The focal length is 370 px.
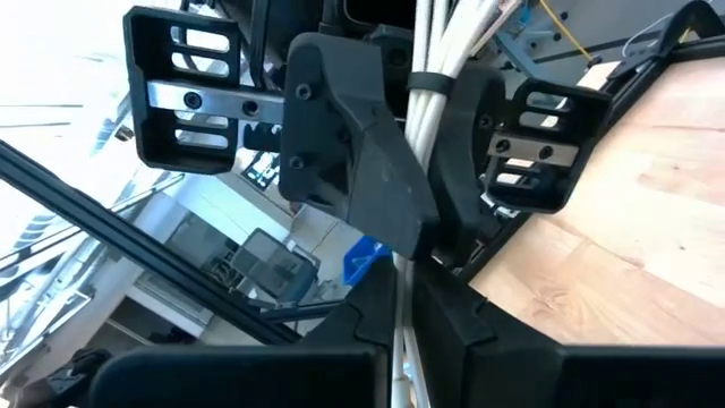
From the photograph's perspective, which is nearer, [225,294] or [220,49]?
[220,49]

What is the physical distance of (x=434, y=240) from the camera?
0.079m

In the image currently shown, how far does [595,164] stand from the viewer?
0.543m

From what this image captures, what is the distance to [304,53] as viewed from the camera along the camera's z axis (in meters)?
0.116

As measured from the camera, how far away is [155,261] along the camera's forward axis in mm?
536

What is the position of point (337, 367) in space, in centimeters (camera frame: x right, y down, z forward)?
(-0.3, 1.5, 3.4)

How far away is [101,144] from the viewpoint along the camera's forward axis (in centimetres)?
364.8

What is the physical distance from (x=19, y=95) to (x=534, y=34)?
4339 mm

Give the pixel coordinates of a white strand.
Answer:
(400, 339)

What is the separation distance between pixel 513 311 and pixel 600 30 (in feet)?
9.580

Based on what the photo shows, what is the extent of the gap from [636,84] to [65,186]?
849 millimetres

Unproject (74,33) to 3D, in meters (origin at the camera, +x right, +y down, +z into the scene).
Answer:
(-2.336, -1.397, 2.924)

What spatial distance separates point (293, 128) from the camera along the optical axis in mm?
125

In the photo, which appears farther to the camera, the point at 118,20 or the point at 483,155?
the point at 118,20

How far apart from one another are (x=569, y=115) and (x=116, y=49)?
4.328 m

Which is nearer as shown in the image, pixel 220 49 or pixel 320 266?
pixel 220 49

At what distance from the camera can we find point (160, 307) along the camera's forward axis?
13.985 feet

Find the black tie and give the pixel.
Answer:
(428, 83)

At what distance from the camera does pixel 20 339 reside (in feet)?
12.504
